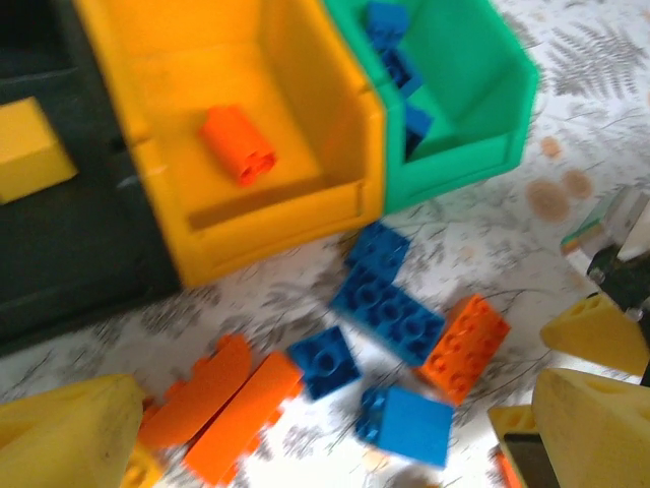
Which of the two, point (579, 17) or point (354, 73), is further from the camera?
point (579, 17)
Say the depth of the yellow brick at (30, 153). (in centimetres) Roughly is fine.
20 centimetres
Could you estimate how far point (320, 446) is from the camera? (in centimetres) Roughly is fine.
22 centimetres
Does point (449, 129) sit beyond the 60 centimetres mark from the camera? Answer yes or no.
no
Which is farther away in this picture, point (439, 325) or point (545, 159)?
point (545, 159)
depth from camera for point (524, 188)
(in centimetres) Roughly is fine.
32 centimetres
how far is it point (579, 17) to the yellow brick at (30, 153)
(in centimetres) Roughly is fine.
51 centimetres
